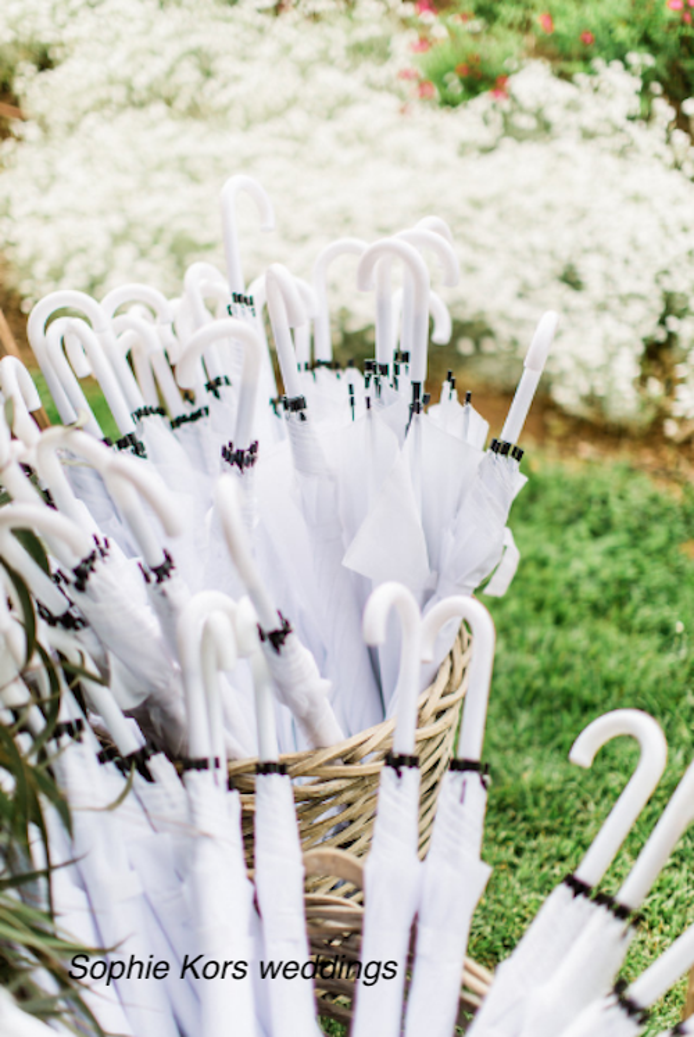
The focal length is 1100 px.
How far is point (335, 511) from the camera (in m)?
1.54
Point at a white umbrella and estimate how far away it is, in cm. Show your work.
Pixel: (324, 526)
Edges: (274, 268), (361, 726)
Apparent size = √((361 − 274)² + (726 − 268)²) = 466 px
Actual size ≈ 65.0 cm
Distance = focal length × actual size / apparent size = 1100 × 65.0 / 466 = 153.4 cm
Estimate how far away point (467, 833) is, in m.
1.19
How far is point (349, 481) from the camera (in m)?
1.53
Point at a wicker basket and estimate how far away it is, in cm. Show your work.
Pixel: (360, 771)
Edges: (246, 854), (465, 687)
Apparent size = √((465 − 246)² + (854 − 687)²) = 275 px
Actual size ≈ 35.2 cm
Distance = focal length × actual size / apparent size = 1100 × 35.2 / 275 = 140.8 cm
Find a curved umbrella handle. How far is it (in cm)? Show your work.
Pixel: (407, 654)
Edges: (390, 582), (411, 754)
Apparent size = √((411 − 390)² + (754 − 582)²) = 173 px
Actual size ≈ 18.8 cm
Distance = focal length × actual size / apparent size = 1100 × 18.8 / 173 = 119.5 cm
